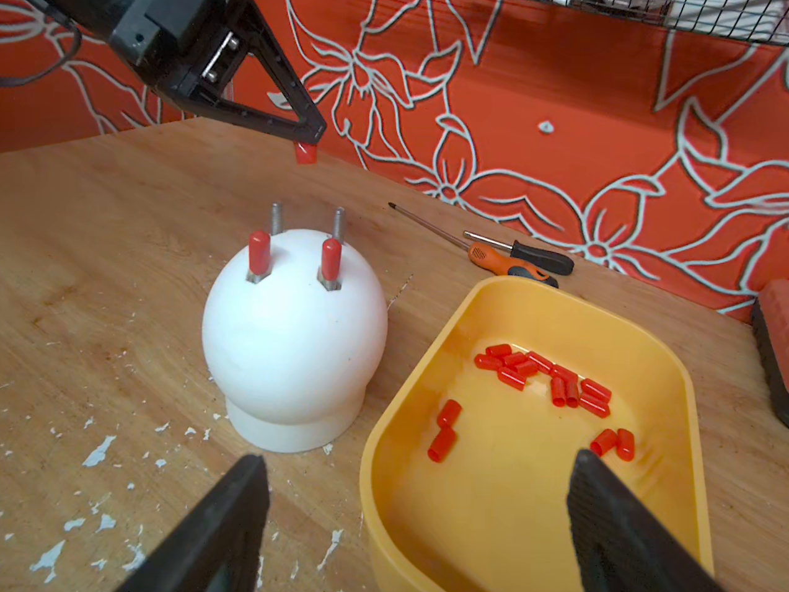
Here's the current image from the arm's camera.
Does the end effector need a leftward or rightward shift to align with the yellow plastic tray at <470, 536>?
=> right
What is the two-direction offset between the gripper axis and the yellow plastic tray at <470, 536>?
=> right 3.0 centimetres and down 17.1 centimetres
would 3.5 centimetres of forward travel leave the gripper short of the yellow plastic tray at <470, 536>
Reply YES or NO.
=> YES
